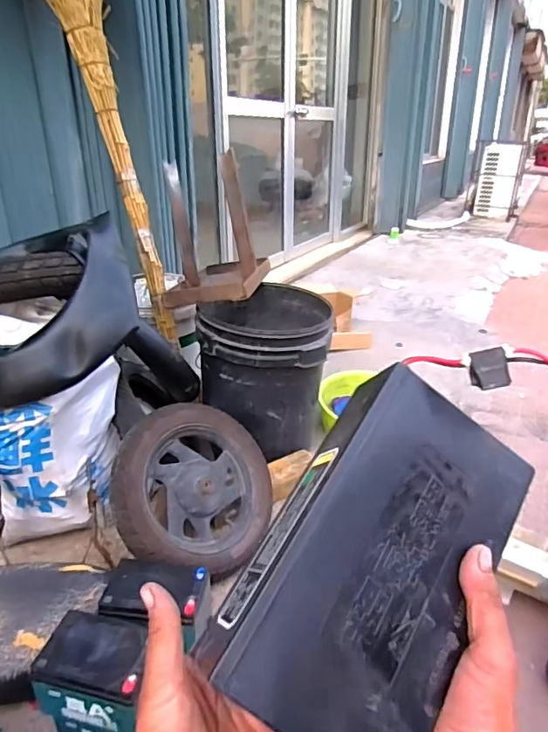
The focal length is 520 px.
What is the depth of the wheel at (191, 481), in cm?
110.3
